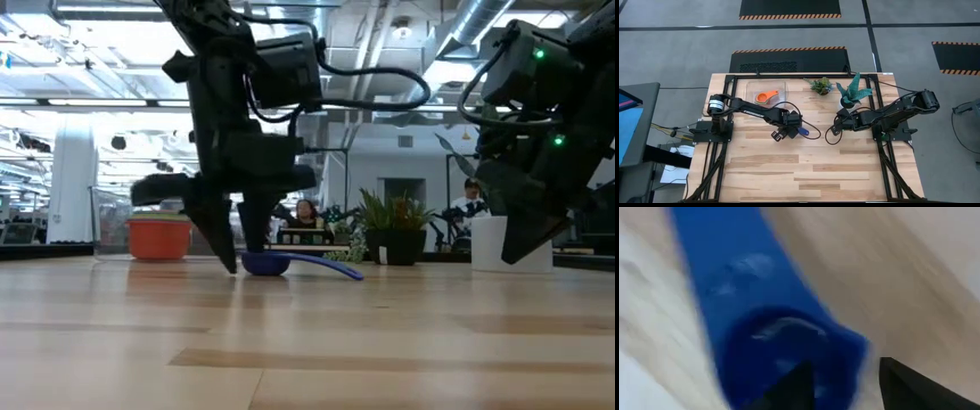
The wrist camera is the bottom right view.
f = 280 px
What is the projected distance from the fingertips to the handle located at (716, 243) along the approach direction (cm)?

1.3

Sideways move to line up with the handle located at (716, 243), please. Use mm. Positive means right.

-50

